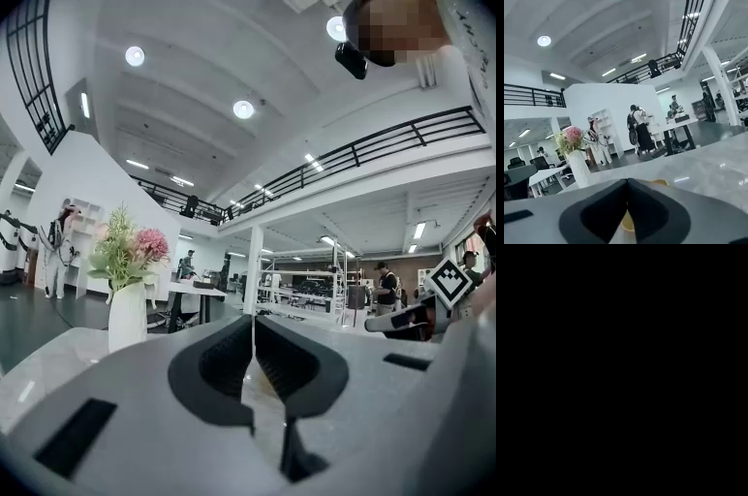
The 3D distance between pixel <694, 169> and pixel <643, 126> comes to 2.74m.
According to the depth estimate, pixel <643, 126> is 3.05m from the camera.
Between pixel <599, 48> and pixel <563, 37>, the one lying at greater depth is pixel <599, 48>.
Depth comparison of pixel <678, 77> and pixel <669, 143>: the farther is pixel <678, 77>.
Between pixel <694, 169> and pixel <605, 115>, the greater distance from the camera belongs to pixel <605, 115>.
